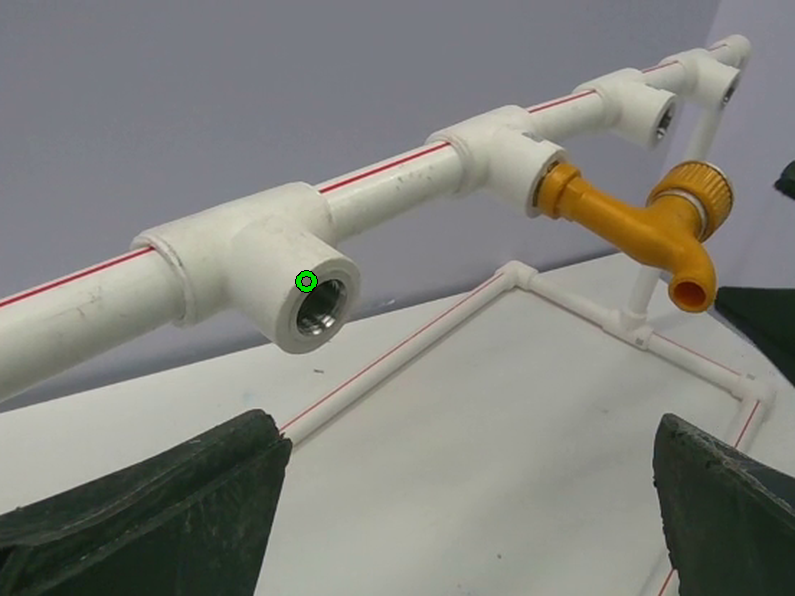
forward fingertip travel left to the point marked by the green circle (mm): 58
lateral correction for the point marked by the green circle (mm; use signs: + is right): -52
